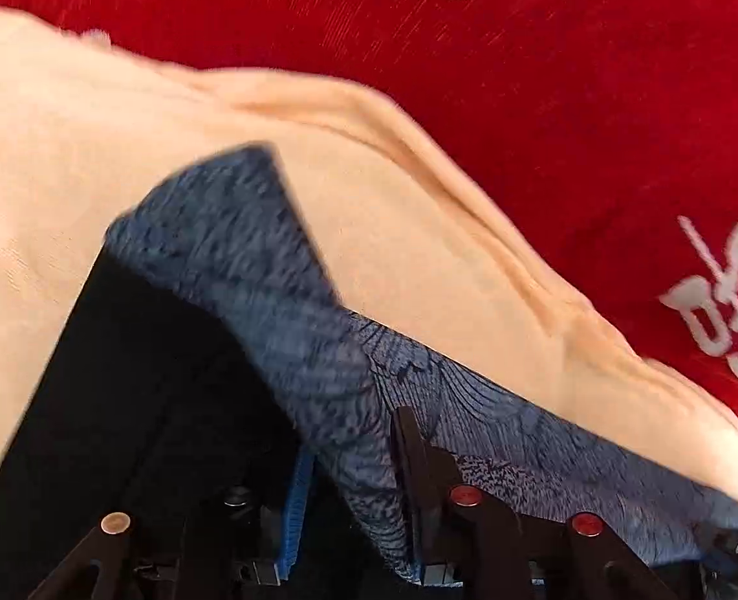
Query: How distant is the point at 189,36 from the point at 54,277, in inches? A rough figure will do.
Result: I'd say 5 in.
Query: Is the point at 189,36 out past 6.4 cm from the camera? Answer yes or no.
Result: Yes.
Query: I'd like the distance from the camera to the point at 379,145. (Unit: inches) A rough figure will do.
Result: Somewhere near 7 in.
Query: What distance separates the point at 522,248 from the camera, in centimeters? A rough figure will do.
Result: I'd estimate 22 cm.
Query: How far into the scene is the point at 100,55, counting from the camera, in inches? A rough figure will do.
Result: It's about 6 in away.
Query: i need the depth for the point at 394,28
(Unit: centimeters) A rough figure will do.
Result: 14 cm from the camera.
